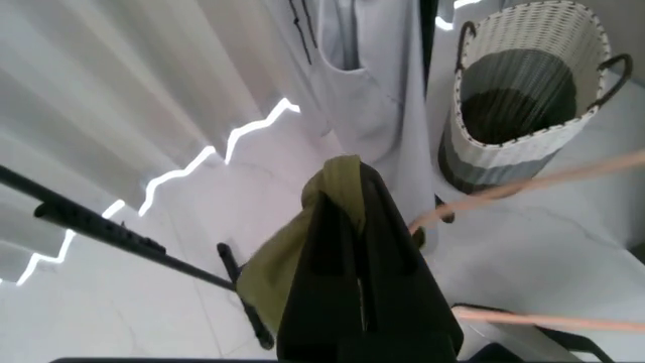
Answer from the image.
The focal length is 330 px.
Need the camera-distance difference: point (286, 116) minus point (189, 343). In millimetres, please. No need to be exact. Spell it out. Three hundred fifty-five millimetres.
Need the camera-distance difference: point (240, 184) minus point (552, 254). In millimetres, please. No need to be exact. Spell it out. Three hundred eleven millimetres.
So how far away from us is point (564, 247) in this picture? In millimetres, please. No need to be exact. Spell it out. One thousand twelve millimetres.
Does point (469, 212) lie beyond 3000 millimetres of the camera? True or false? False.
